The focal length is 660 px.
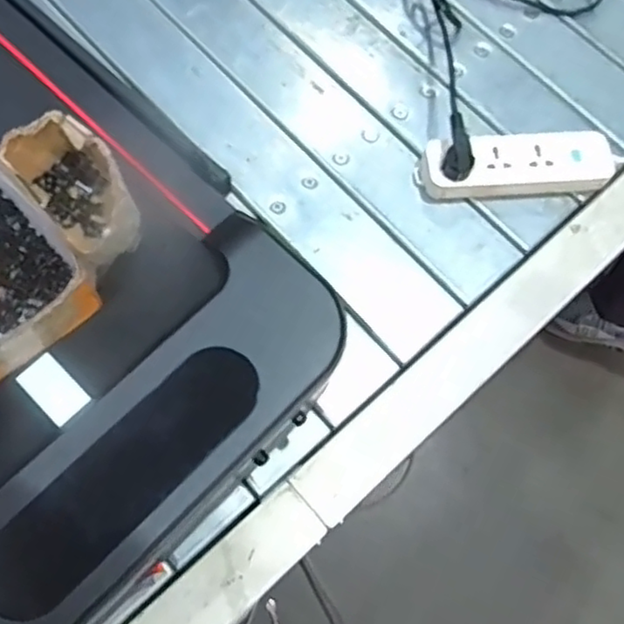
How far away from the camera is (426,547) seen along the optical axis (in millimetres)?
1423

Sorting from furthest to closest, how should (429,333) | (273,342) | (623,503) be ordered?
(623,503), (429,333), (273,342)

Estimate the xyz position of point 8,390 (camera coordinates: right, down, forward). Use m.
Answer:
(-0.272, 0.070, 0.586)

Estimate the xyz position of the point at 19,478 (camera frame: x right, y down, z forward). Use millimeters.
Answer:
(-239, 136, 537)

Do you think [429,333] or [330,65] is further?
[330,65]

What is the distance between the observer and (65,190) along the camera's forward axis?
0.656 m

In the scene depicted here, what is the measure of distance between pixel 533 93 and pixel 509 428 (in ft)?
2.665

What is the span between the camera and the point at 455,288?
2.430 ft

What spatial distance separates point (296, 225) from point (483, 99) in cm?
29.5

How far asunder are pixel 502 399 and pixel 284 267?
0.965 metres

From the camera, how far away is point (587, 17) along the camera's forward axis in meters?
0.890

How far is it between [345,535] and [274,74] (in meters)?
0.991

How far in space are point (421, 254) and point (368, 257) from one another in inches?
2.37

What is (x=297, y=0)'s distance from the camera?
2.930 ft

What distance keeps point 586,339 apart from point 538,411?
0.229m

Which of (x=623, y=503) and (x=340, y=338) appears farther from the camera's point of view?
(x=623, y=503)

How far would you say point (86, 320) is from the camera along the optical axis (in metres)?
0.617

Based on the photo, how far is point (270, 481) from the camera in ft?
2.160

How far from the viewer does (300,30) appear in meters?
0.871

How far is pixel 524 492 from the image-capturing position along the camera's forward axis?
1.427m

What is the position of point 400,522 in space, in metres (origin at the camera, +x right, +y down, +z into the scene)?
(0.190, 0.454, 1.434)

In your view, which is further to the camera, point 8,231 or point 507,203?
point 507,203

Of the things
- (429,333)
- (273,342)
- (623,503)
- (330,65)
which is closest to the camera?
(273,342)
